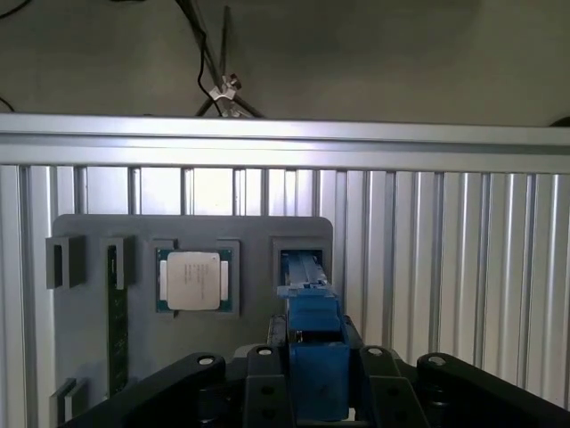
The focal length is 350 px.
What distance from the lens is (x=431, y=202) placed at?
28.4 cm

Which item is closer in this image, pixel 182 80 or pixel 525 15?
pixel 182 80

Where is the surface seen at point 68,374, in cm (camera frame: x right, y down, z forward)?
(-16.1, 11.6, 25.7)

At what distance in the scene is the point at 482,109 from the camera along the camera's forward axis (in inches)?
44.79

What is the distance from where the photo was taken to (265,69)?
107.5 centimetres

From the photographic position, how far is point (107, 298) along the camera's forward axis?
0.23 metres

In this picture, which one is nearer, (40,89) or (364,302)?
(364,302)

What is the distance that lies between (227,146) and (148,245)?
94 millimetres

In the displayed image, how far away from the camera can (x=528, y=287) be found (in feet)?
0.96

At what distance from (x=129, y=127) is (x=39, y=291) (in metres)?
0.14

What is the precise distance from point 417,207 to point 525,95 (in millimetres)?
1177

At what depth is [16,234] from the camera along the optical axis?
0.26m

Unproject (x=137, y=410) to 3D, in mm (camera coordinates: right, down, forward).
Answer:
(-33, 43, 77)

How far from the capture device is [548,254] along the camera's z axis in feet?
0.96

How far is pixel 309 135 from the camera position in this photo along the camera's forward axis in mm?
273

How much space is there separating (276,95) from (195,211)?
893 millimetres

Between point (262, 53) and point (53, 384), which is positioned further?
point (262, 53)
